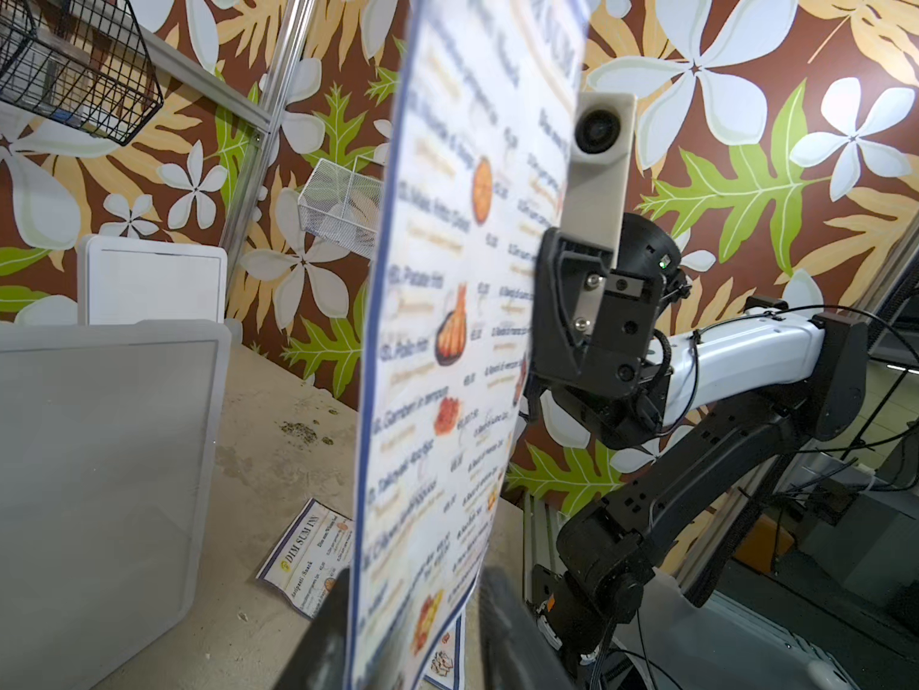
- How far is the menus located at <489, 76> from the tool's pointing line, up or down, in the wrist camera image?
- I'd say 4 inches up.
